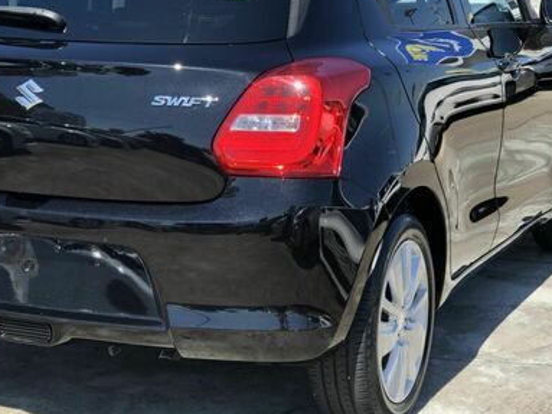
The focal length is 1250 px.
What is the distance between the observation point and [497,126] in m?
4.65

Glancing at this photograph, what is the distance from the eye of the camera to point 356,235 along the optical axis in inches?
138

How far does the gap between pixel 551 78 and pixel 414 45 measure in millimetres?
1462

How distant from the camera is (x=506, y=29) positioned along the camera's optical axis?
503cm

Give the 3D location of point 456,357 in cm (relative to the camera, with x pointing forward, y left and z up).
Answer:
(465, -66, -55)

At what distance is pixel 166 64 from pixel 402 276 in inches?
39.9

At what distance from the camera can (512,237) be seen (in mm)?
5104

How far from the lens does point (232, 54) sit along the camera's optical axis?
348cm

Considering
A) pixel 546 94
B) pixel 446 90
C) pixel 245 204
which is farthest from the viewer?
pixel 546 94

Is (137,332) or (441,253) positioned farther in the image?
(441,253)

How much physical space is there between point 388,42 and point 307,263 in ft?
2.88

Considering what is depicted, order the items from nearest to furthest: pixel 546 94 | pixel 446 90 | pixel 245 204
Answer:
1. pixel 245 204
2. pixel 446 90
3. pixel 546 94

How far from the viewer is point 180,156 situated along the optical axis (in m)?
3.41

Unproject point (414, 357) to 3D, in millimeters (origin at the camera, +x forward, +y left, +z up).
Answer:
(4017, -437, -473)

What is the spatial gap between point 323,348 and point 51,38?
1193 mm

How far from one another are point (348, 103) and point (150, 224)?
0.65m

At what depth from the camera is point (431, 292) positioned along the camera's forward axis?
411 cm

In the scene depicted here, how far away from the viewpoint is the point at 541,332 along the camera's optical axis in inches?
195

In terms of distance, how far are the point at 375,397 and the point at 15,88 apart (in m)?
1.39

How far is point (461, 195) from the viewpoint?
14.1 ft

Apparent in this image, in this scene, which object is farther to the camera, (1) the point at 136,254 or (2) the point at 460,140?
(2) the point at 460,140

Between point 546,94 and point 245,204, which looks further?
point 546,94

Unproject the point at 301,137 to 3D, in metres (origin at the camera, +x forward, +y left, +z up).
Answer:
(3.39, -0.07, 0.19)
